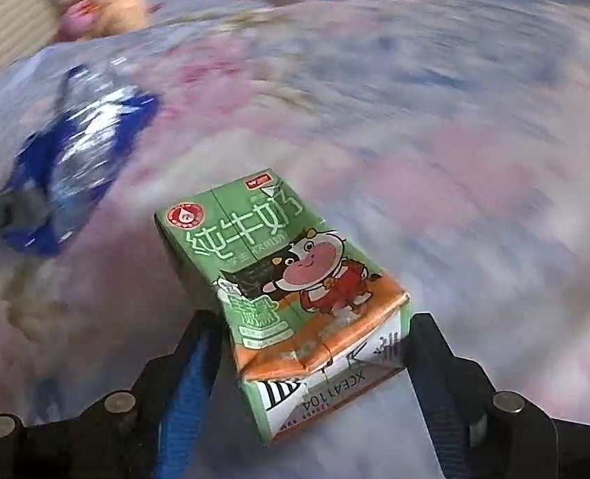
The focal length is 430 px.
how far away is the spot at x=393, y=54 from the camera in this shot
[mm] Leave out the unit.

246

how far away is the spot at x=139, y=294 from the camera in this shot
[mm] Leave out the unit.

182

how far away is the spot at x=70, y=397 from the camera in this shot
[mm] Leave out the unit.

156

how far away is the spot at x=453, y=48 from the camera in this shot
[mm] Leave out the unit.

236

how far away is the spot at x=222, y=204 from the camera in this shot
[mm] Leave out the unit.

132

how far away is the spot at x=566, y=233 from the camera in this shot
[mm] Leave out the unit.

141

